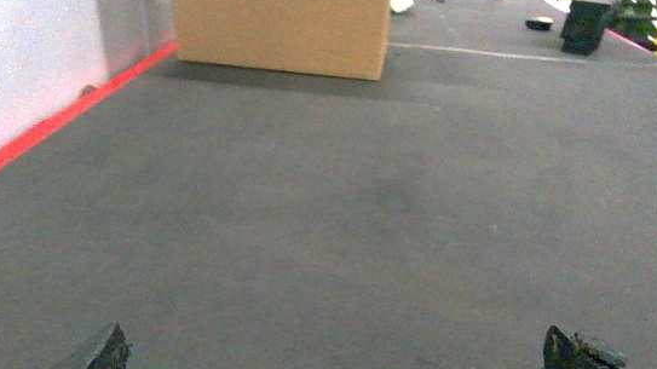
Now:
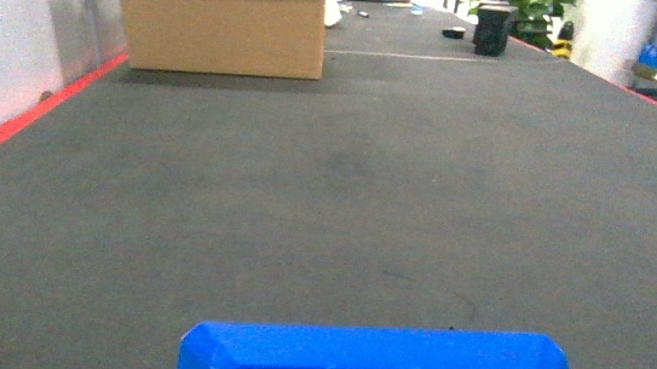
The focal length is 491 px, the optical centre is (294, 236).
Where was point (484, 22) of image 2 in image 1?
[577, 15]
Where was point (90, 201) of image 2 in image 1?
[102, 229]
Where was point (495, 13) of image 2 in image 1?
[592, 6]
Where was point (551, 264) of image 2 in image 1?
[632, 364]
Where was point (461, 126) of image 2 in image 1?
[535, 150]
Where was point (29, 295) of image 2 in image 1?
[11, 354]
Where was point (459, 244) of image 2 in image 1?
[515, 324]
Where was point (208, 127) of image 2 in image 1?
[247, 138]
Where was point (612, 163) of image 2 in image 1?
out of view
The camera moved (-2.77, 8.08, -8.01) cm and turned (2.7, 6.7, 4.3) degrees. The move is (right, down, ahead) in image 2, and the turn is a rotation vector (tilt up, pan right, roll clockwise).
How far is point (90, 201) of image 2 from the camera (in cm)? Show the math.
Match in image 1: (102, 229)
Lens distortion: small
Corrected for the turn = (102, 229) rotated by (-2.7, -6.7, -4.3) degrees = (33, 270)
Parallax in y = 270 - 201 = 69 px
Pixels from centre = 270 - 236 = 34 px
Depth = (focal length * move down - pixels from centre * move ahead) / parallax = (491 * 8.08 - 34 * (-8.01)) / 69 = (3967.28 - (-272.34)) / 69 = 4239.62 / 69 = 61.4 cm
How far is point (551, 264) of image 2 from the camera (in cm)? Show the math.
Match in image 1: (632, 364)
Lens distortion: small
Corrected for the turn = (632, 364) rotated by (-2.7, -6.7, -4.3) degrees = (565, 357)
Parallax in y = 357 - 264 = 93 px
Pixels from centre = 357 - 236 = 121 px
Depth = (focal length * move down - pixels from centre * move ahead) / parallax = (491 * 8.08 - 121 * (-8.01)) / 93 = (3967.28 - (-969.21)) / 93 = 4936.49 / 93 = 53.1 cm
